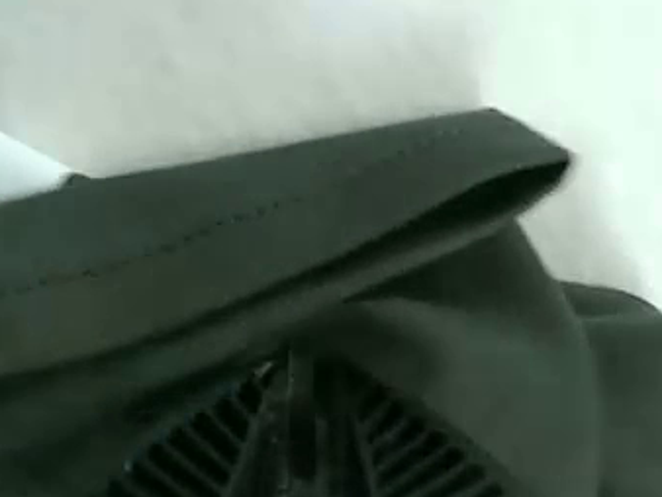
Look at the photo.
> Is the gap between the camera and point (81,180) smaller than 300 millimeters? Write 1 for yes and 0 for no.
1
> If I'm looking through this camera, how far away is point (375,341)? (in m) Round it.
0.14 meters
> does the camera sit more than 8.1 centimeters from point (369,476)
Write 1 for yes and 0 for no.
1
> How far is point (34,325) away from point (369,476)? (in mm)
57 millimeters
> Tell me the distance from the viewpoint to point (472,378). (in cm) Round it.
14 centimeters
